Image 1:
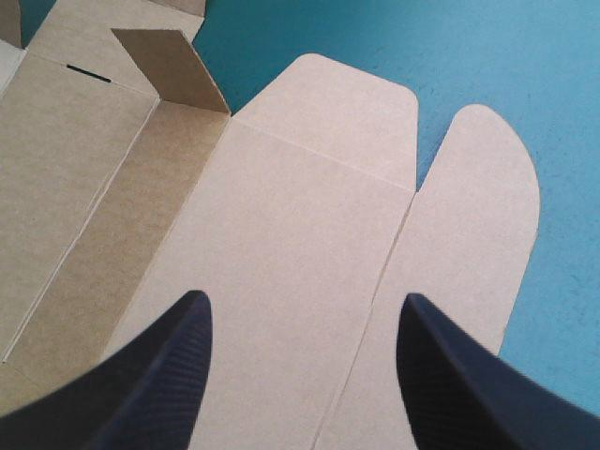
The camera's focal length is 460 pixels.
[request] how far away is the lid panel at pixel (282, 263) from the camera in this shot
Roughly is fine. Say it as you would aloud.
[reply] four hundred four millimetres
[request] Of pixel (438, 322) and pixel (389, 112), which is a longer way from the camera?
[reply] pixel (389, 112)
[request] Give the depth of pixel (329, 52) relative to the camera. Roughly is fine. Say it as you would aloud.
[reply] four hundred sixty-nine millimetres
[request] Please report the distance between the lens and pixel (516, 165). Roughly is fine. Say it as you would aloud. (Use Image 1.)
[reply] four hundred five millimetres
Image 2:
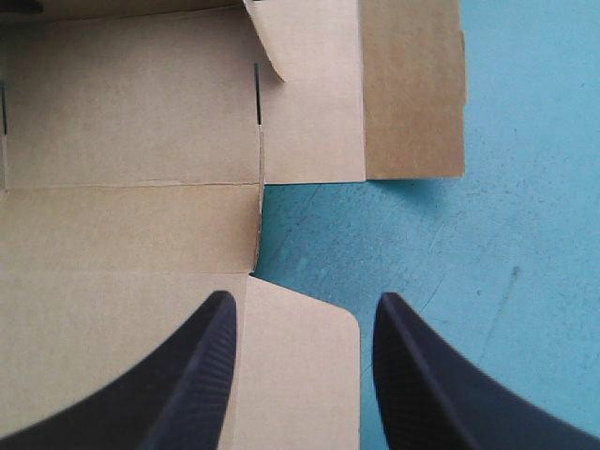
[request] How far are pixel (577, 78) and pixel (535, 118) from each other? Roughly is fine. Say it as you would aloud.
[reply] sixty-seven millimetres
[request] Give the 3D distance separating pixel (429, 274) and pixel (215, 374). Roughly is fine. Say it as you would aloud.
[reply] three hundred forty-seven millimetres
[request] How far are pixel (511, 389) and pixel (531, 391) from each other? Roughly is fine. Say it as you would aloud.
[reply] fifteen millimetres
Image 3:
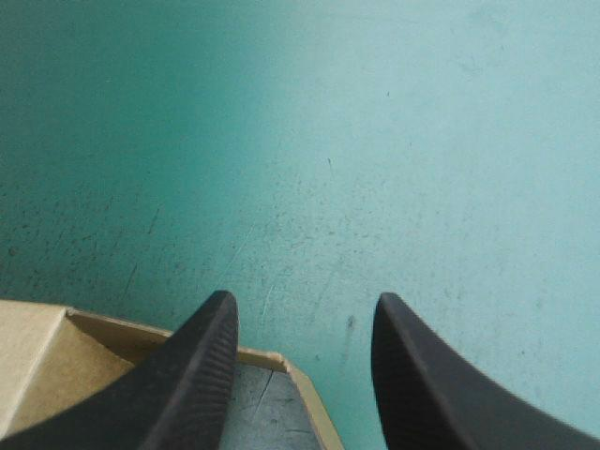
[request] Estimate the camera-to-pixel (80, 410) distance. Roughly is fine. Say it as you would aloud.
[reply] sixty-eight millimetres
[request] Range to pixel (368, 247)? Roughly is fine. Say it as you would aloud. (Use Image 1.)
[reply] four hundred millimetres
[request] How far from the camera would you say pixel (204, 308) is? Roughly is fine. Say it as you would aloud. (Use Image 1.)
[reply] one hundred twelve millimetres
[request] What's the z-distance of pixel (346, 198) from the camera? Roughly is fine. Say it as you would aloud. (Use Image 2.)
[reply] four hundred fifty-six millimetres
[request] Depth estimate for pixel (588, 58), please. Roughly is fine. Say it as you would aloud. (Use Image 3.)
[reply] four hundred thirty-eight millimetres
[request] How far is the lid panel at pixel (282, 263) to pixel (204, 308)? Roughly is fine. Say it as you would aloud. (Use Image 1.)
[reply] two hundred ninety-four millimetres
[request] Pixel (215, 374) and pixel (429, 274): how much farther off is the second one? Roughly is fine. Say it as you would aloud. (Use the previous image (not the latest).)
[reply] three hundred eighteen millimetres
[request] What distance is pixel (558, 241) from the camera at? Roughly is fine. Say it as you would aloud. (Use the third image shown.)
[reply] three hundred eighty-six millimetres
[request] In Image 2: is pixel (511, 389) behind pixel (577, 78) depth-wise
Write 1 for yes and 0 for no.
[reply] 0
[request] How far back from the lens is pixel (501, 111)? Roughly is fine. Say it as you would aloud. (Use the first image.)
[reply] four hundred twenty-three millimetres
